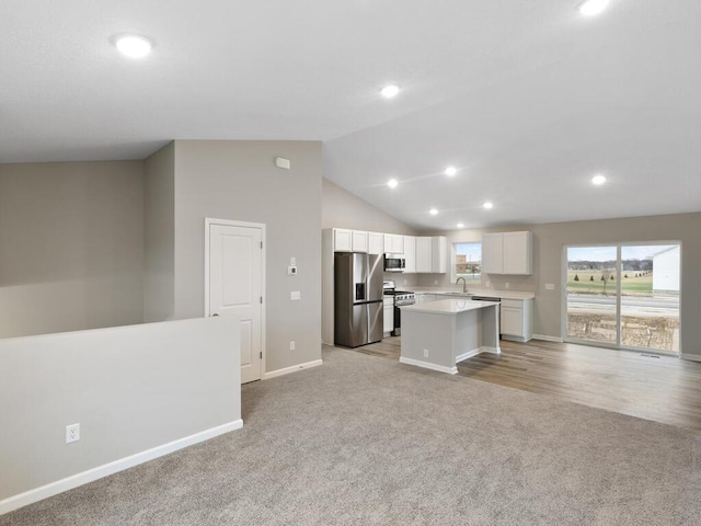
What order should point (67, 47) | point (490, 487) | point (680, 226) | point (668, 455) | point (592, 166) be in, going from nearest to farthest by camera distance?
point (67, 47), point (490, 487), point (668, 455), point (592, 166), point (680, 226)

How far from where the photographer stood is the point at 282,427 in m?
3.26

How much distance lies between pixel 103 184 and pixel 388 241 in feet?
16.3

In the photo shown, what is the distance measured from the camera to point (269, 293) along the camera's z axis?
183 inches

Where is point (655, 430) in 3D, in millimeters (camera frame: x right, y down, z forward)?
(2669, 1462, 3285)

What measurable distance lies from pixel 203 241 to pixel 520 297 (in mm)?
5840

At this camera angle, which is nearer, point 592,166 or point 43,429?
point 43,429

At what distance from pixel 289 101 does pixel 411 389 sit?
10.6 feet

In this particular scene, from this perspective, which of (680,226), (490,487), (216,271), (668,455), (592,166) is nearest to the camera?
(490,487)

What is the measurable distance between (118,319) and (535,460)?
4.52m

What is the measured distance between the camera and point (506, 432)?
3.21 metres

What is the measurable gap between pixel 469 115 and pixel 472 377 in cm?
318

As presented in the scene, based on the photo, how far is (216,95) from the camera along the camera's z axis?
294 cm

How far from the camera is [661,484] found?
8.07 ft

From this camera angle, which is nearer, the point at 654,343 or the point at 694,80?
the point at 694,80

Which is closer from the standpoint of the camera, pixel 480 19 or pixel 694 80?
pixel 480 19

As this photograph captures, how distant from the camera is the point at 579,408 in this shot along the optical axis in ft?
12.4

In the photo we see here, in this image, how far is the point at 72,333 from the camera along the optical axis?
243cm

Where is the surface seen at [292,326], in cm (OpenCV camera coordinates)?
(-75, 82, 491)

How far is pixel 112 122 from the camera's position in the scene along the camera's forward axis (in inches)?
126

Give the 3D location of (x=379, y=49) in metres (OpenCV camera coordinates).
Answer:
(0.19, -1.43, 2.52)

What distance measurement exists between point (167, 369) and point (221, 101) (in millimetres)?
2167

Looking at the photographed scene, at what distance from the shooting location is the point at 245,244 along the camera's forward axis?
14.5ft
